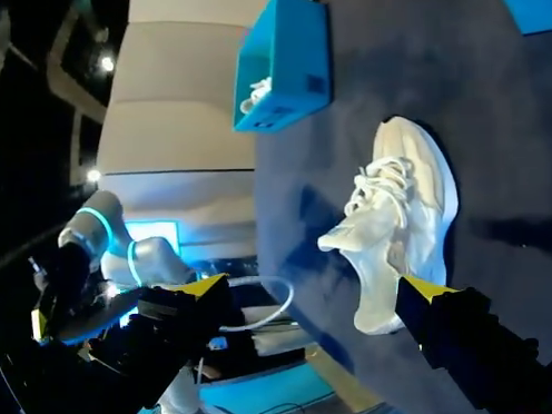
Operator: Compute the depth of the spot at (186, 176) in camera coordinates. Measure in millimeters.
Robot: Approx. 1792 mm.
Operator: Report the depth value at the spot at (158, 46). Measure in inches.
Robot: Approx. 63.3 in.
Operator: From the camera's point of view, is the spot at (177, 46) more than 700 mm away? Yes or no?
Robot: Yes.
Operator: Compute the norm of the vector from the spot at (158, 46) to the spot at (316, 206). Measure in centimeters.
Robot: Approx. 219.5 cm.
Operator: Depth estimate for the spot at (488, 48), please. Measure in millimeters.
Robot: Approx. 140 mm.
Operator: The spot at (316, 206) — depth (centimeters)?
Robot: Approx. 55.9 cm.
